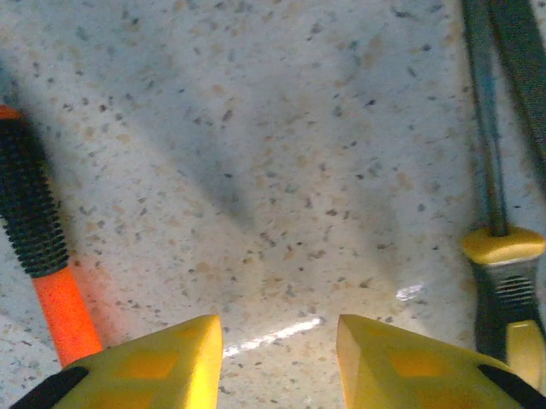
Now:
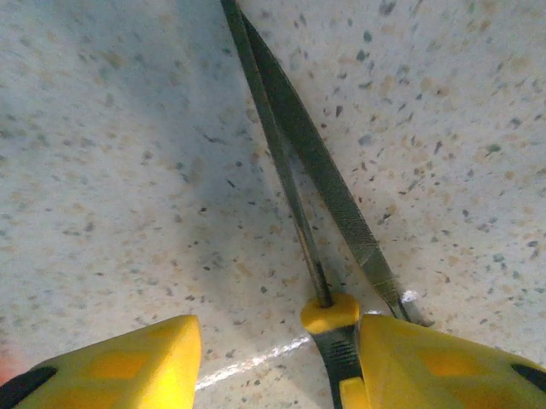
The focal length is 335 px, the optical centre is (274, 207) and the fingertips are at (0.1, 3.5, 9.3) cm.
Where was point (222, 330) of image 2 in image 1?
[361, 254]
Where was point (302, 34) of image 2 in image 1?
out of view
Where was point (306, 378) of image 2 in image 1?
[447, 318]
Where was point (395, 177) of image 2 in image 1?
out of view
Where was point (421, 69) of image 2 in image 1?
out of view
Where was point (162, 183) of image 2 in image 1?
[328, 66]
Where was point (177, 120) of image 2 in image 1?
out of view
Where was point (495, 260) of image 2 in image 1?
out of view
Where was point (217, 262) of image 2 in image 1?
[374, 170]
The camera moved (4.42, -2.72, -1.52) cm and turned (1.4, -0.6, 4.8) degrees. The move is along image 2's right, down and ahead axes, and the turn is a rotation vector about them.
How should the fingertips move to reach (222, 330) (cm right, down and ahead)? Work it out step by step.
Same point in image 1: (361, 254)
Lens distortion: small
Without the rotation = (361, 254) rotated by (-1.4, 0.6, -4.8) degrees = (369, 255)
Shift in x = 369 - 222 = 147 px
Pixels from centre = 369 - 274 = 95 px
Depth = (focal length * move right - pixels from centre * move ahead) / shift = (335 * 4.42 - 95 * (-1.52)) / 147 = (1480.7 - (-144.4)) / 147 = 1625.1 / 147 = 11.1 cm
Right of the camera = (x - centre x) * depth / focal length = (222 - 274) * 11.1 / 335 = -1.7 cm
Down from the camera = (y - centre y) * depth / focal length = (330 - 207) * 11.1 / 335 = 4.1 cm
Offset = (right, down, depth) - fingertips = (-1.7, 4.1, 11.1) - (0.1, 3.5, 9.3) = (-1.8, 0.6, 1.8) cm
Between the fingers? maybe
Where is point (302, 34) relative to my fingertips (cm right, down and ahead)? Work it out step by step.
Same point in image 1: out of view, so can't triangulate
Depth ≈ 8.6 cm
Right of the camera = (x - centre x) * depth / focal length = (302 - 274) * 8.6 / 335 = 0.7 cm
Down from the camera = (y - centre y) * depth / focal length = (34 - 207) * 8.6 / 335 = -4.4 cm
Offset = (right, down, depth) - fingertips = (0.7, -4.4, 8.6) - (0.1, 3.5, 9.3) = (0.6, -7.9, -0.7) cm
Between the fingers? no
